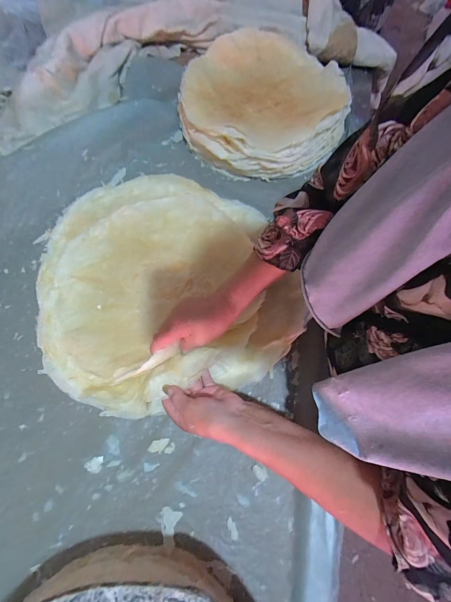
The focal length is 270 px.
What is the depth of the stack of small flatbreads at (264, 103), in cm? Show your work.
Endpoints: (178, 103), (351, 103)
True size: about 39.4 cm
Size in pixels = 351 - 178 = 173 px
Distance = focal length * true size / size in pixels = 270 * 39.4 / 173 = 61.5 cm
